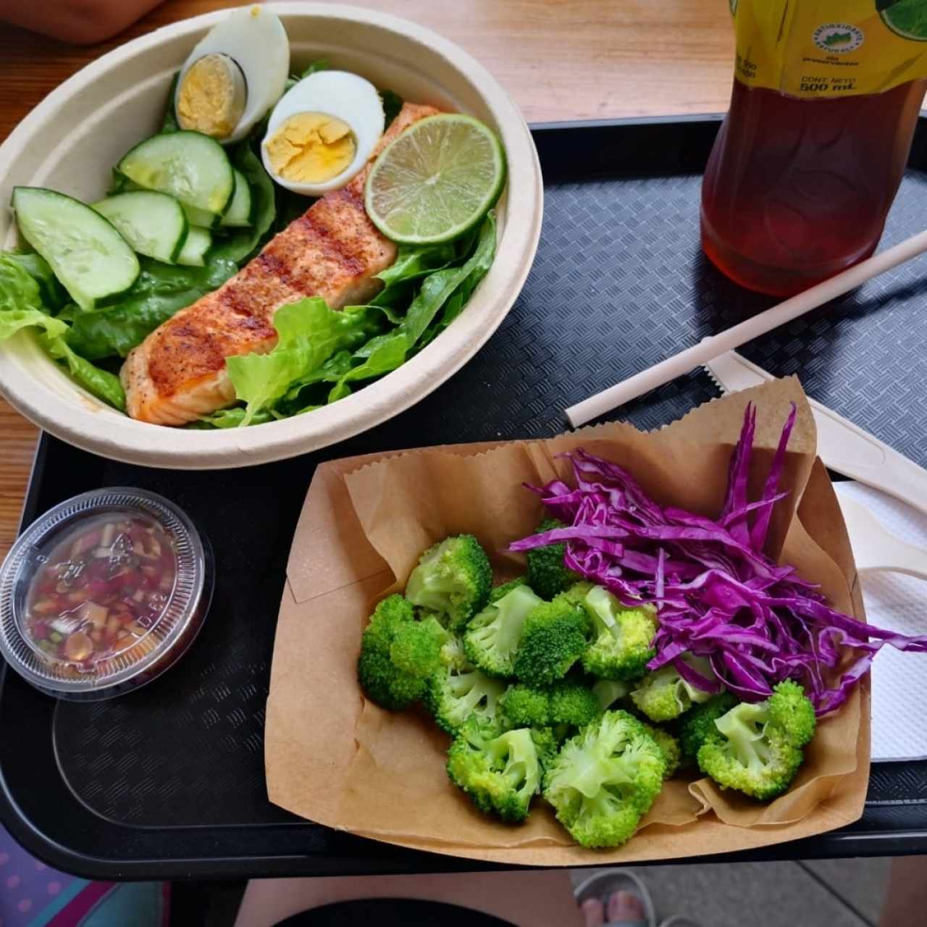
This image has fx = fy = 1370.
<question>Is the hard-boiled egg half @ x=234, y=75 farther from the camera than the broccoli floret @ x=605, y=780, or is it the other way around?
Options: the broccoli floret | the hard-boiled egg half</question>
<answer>the hard-boiled egg half</answer>
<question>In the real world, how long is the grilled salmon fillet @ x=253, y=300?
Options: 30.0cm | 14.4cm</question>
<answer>14.4cm</answer>
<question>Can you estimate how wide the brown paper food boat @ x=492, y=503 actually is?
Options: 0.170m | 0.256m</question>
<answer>0.170m</answer>
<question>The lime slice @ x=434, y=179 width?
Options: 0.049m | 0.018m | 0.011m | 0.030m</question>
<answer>0.049m</answer>
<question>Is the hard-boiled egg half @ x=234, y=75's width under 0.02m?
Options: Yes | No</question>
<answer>No</answer>
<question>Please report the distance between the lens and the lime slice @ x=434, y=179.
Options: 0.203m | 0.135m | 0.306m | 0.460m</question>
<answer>0.460m</answer>
